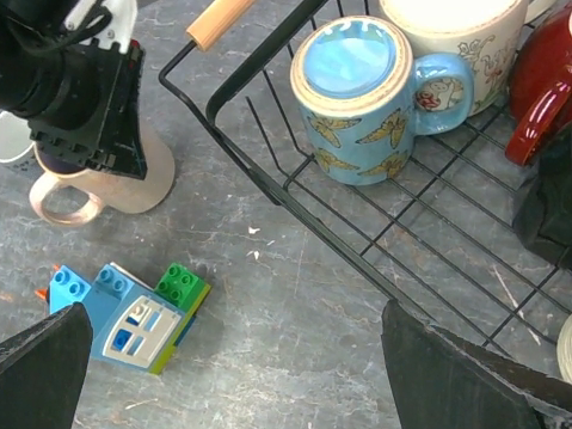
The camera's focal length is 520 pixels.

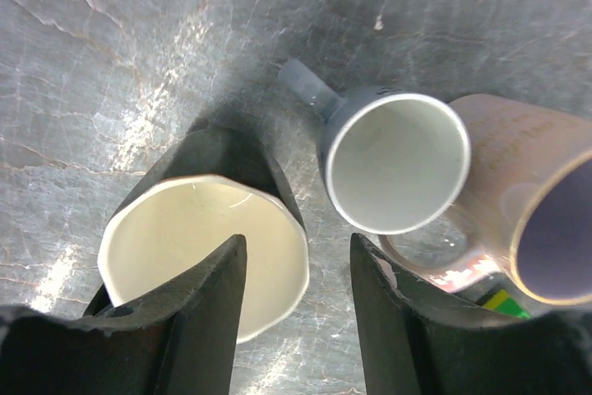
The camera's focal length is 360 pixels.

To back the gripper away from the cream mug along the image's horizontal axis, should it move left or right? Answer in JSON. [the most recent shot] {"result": "left"}
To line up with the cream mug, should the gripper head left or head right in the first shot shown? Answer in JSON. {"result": "right"}
